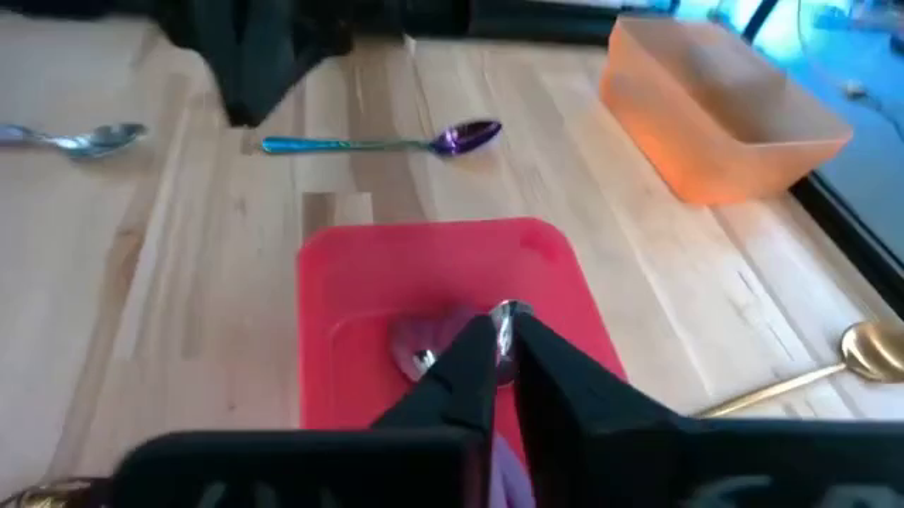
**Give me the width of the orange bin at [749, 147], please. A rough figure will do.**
20 centimeters.

